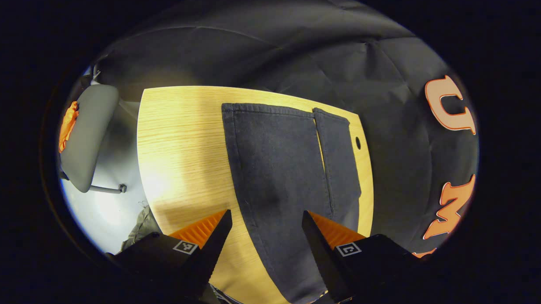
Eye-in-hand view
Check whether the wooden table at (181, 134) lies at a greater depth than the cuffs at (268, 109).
No.
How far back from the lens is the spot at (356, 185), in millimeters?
412 millimeters.
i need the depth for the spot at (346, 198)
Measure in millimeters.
358 millimeters.
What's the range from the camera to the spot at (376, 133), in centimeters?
56.2 centimeters.
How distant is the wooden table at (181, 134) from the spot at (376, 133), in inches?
30.7 inches.
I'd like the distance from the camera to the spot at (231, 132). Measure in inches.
7.9 inches.
